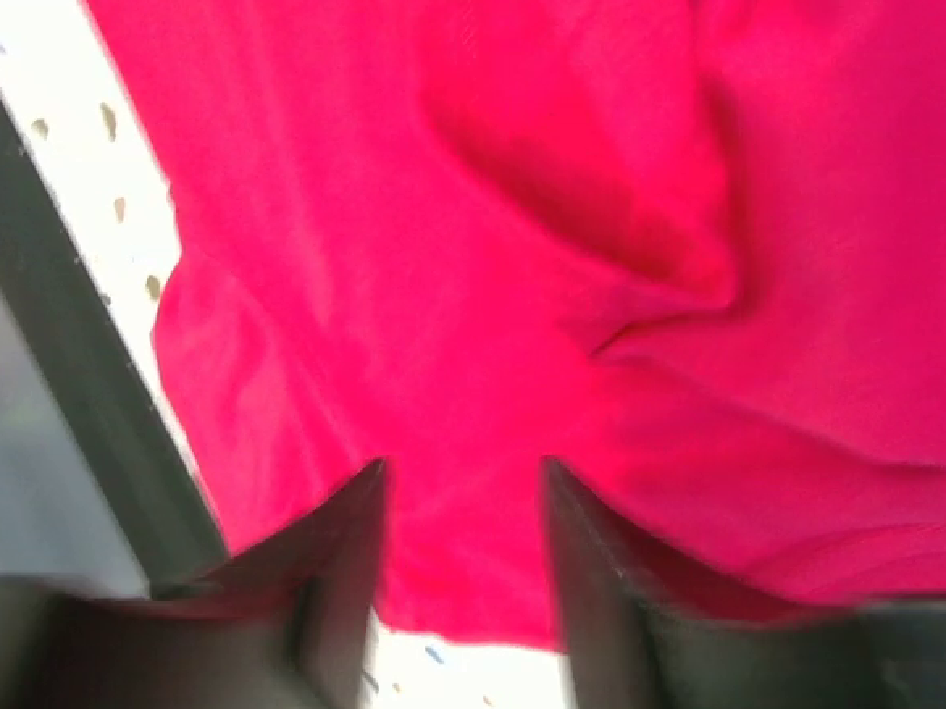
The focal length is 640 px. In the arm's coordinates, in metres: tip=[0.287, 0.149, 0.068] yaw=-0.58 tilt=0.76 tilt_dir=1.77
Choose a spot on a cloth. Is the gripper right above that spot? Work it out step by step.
Cloth: pixel (648, 243)
Going straight down, the gripper lands at: (567, 403)
Offset right in the image ≈ 0.020 m
Offset up in the image ≈ 0.049 m
Image right, in the arm's axes = (cos(yaw), sin(yaw)) = (cos(-0.58), sin(-0.58)) = (0.836, -0.548)
Image up, in the arm's axes = (-sin(yaw), cos(yaw)) = (0.548, 0.836)
Move = offset right × image right + offset up × image up = 0.020 × (0.836, -0.548) + 0.049 × (0.548, 0.836) = (0.044, 0.030) m
Target = tip + move = (0.287, 0.149) + (0.044, 0.030) = (0.331, 0.179) m
Length of the move = √(0.044² + 0.030²) = 0.053 m
Lined up (within 0.02 m)? 0.053 ≥ 0.02, so no
